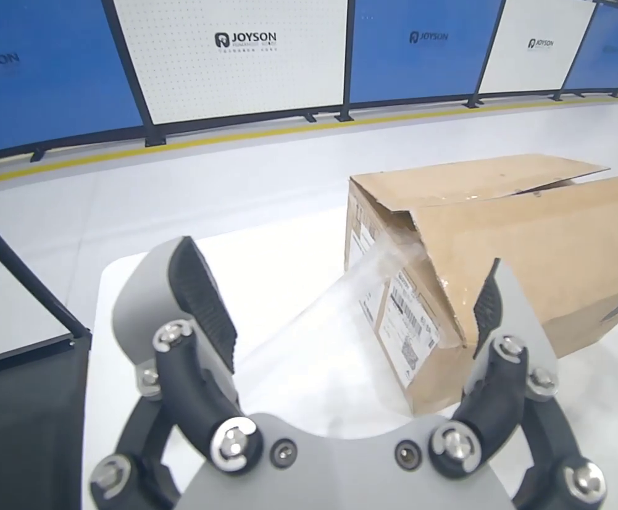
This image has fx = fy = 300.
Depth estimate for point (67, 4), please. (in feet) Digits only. 5.2
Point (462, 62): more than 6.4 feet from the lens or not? yep
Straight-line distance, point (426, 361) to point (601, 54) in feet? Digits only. 15.9
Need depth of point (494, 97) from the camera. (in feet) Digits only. 9.4
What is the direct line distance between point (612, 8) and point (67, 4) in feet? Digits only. 15.8
